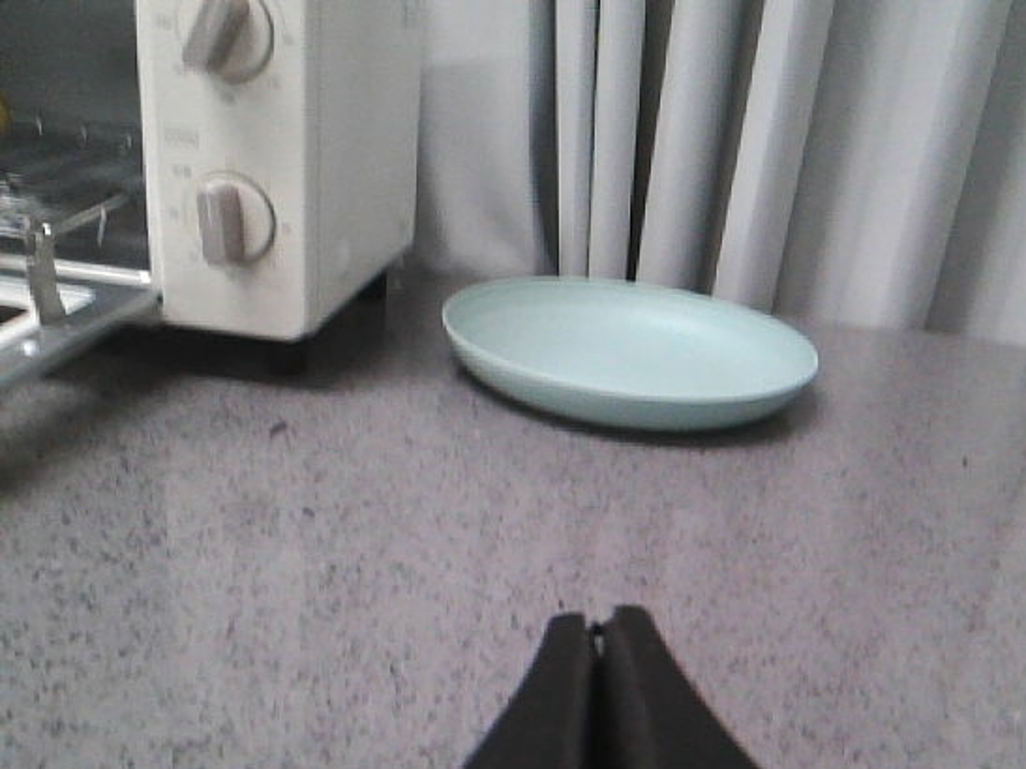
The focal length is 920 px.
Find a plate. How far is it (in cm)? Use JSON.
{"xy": [597, 351], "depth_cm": 52.5}
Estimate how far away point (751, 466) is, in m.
0.425
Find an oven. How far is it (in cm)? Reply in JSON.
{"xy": [211, 154], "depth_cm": 38.2}
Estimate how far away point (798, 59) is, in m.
0.621
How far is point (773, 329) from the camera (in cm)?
55.2
